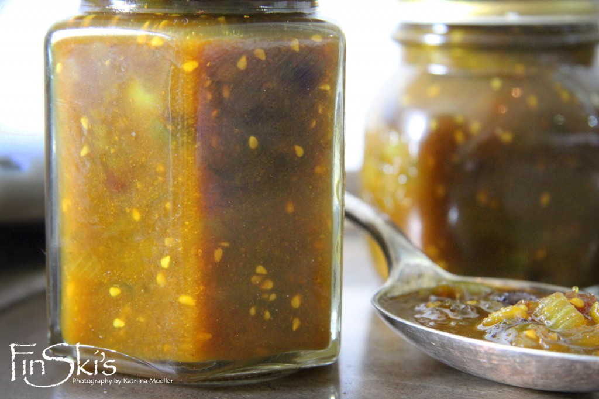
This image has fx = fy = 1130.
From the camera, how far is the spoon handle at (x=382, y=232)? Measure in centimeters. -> 27.9cm
